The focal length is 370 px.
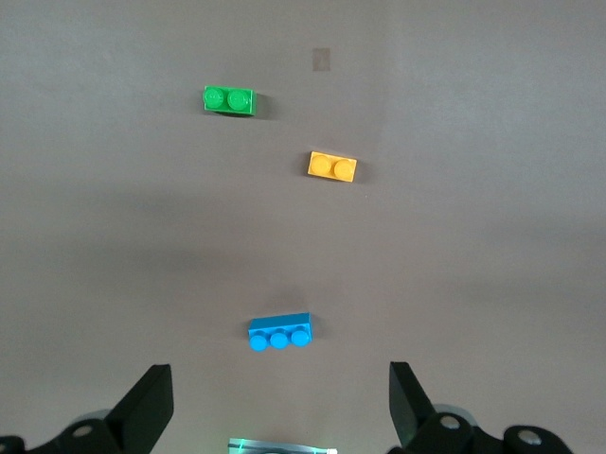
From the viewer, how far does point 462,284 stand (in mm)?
576

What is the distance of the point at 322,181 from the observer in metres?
0.543

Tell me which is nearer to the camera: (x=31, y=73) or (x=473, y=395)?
(x=31, y=73)

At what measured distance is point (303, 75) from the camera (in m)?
0.506

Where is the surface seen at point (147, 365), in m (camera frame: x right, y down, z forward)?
(-0.271, 0.230, 0.623)

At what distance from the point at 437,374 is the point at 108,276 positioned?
0.566 metres

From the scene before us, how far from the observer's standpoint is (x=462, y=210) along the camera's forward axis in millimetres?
548

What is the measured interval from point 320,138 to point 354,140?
4.9 cm

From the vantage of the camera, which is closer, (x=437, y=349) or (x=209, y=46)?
(x=209, y=46)

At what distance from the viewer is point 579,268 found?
566 mm

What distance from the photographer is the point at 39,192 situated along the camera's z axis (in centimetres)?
55.1

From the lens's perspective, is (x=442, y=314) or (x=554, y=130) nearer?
(x=554, y=130)

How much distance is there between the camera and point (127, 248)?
1.873 feet

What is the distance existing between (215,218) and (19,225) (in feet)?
1.009

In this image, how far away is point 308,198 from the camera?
1.802 ft

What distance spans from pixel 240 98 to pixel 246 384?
0.463 metres

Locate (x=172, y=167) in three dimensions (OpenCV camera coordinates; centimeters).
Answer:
(-19.6, -9.3, 54.0)

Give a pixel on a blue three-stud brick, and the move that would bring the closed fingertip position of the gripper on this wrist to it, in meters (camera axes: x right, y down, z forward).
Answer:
[277,331], offset (-0.032, 0.090, 0.392)
